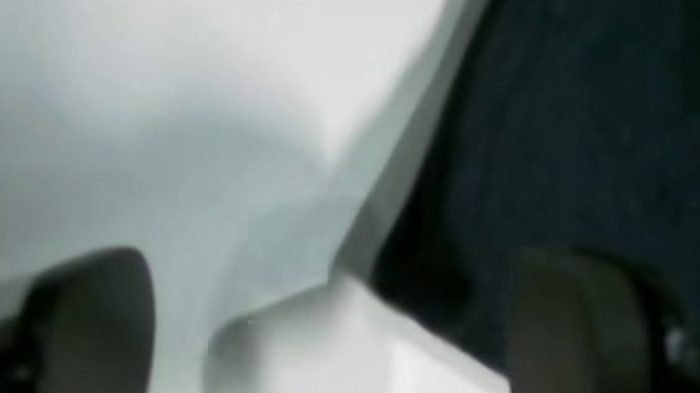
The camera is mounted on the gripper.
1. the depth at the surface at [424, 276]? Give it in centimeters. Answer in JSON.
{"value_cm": 16}
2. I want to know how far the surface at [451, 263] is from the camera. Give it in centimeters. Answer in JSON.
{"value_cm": 16}
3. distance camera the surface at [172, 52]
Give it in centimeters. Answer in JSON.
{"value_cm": 15}
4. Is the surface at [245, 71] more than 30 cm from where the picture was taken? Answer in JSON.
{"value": false}
